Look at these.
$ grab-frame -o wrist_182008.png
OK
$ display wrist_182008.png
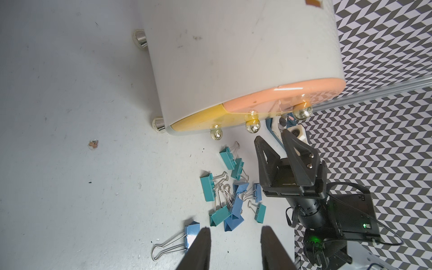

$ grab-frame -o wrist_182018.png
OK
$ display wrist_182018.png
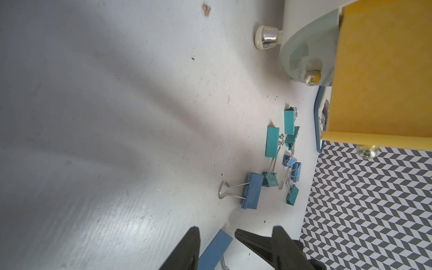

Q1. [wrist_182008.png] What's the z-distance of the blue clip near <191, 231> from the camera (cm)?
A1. 28.1 cm

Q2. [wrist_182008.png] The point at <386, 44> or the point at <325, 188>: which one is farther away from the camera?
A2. the point at <386, 44>

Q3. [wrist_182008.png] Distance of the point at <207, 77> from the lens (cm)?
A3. 12.4 cm

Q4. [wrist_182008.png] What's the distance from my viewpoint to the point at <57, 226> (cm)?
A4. 16.6 cm

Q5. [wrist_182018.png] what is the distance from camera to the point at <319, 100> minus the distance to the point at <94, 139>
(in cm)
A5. 46.3 cm

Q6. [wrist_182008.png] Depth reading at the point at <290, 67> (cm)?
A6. 11.3 cm

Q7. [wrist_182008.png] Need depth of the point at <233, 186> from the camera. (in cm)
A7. 40.6 cm

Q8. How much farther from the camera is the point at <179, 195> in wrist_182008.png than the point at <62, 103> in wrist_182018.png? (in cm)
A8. 20.5 cm

